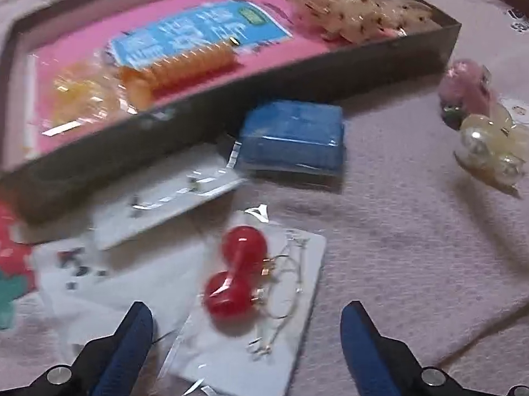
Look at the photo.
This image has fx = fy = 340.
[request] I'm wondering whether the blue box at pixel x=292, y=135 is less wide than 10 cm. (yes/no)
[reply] yes
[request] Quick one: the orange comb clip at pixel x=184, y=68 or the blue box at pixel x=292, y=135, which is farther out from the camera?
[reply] orange comb clip
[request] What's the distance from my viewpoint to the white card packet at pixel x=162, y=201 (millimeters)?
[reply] 138
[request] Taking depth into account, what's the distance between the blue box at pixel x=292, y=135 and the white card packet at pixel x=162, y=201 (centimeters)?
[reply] 5.9
